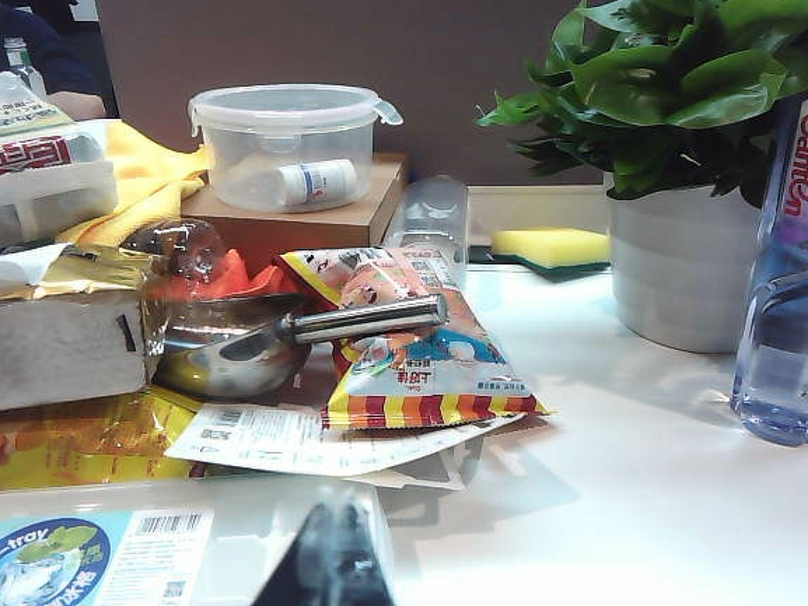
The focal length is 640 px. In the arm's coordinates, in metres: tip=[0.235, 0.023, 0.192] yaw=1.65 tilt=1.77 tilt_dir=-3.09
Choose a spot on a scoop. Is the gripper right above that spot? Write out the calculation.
Scoop: at (284, 337)
Where the gripper would land: below the picture
Offset right in the picture: about -0.070 m
Offset up in the picture: about 0.272 m
Picture right, in the arm's axes = (cos(yaw), sin(yaw)) = (cos(1.65), sin(1.65)) = (-0.079, 0.997)
Picture up, in the arm's axes = (-sin(yaw), cos(yaw)) = (-0.997, -0.079)
Move = offset right * picture right + offset up * picture up = -0.070 * (-0.079, 0.997) + 0.272 * (-0.997, -0.079) = (-0.266, -0.091) m
Target = tip + move = (0.235, 0.023) + (-0.266, -0.091) = (-0.031, -0.068) m
Length of the move = sqrt((-0.266)^2 + (-0.091)^2) = 0.281 m
Lined up (within 0.02 m)? 0.281 >= 0.02, so no
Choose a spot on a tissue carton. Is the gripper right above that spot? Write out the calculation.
Tissue carton: at (39, 340)
Where the gripper would land: below the picture
Offset right in the picture: about -0.173 m
Offset up in the picture: about 0.204 m
Picture right, in the arm's axes = (cos(yaw), sin(yaw)) = (cos(1.65), sin(1.65)) = (-0.079, 0.997)
Picture up, in the arm's axes = (-sin(yaw), cos(yaw)) = (-0.997, -0.079)
Move = offset right * picture right + offset up * picture up = -0.173 * (-0.079, 0.997) + 0.204 * (-0.997, -0.079) = (-0.190, -0.189) m
Target = tip + move = (0.235, 0.023) + (-0.190, -0.189) = (0.045, -0.166) m
Length of the move = sqrt((-0.190)^2 + (-0.189)^2) = 0.268 m
Lined up (within 0.02 m)? 0.268 >= 0.02, so no
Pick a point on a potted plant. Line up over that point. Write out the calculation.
Potted plant: at (677, 146)
Where the gripper would land: below the picture
Offset right in the picture: about 0.166 m
Offset up in the picture: about 0.289 m
Picture right, in the arm's axes = (cos(yaw), sin(yaw)) = (cos(1.65), sin(1.65)) = (-0.079, 0.997)
Picture up, in the arm's axes = (-sin(yaw), cos(yaw)) = (-0.997, -0.079)
Move = offset right * picture right + offset up * picture up = 0.166 * (-0.079, 0.997) + 0.289 * (-0.997, -0.079) = (-0.301, 0.143) m
Target = tip + move = (0.235, 0.023) + (-0.301, 0.143) = (-0.066, 0.166) m
Length of the move = sqrt((-0.301)^2 + 0.143^2) = 0.333 m
Already lined up (within 0.02 m)? 0.333 >= 0.02, so no
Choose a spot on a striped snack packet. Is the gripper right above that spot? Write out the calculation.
Striped snack packet: at (418, 361)
Where the gripper would land: below the picture
Offset right in the picture: about 0.010 m
Offset up in the picture: about 0.255 m
Picture right, in the arm's axes = (cos(yaw), sin(yaw)) = (cos(1.65), sin(1.65)) = (-0.079, 0.997)
Picture up, in the arm's axes = (-sin(yaw), cos(yaw)) = (-0.997, -0.079)
Move = offset right * picture right + offset up * picture up = 0.010 * (-0.079, 0.997) + 0.255 * (-0.997, -0.079) = (-0.255, -0.010) m
Target = tip + move = (0.235, 0.023) + (-0.255, -0.010) = (-0.020, 0.013) m
Length of the move = sqrt((-0.255)^2 + (-0.010)^2) = 0.255 m
Lined up (within 0.02 m)? 0.255 >= 0.02, so no
